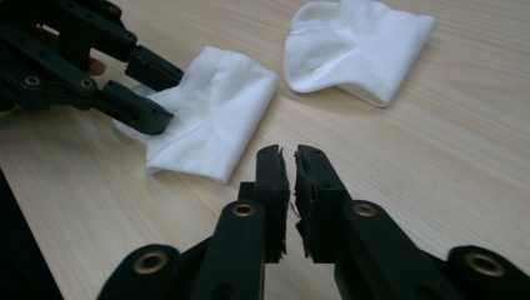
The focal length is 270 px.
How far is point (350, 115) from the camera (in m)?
0.173
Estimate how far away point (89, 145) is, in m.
0.189
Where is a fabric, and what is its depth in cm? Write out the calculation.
Pixel: (355, 40)
Endpoints: (286, 37), (414, 60)
Size in pixels = √((414 − 286)² + (60 − 37)²) = 130 px
Actual size ≈ 8.5 cm
Distance from the camera = focal length × actual size ÷ size in pixels = 270 × 8.5 ÷ 130 = 17.7 cm
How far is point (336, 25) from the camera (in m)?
0.194
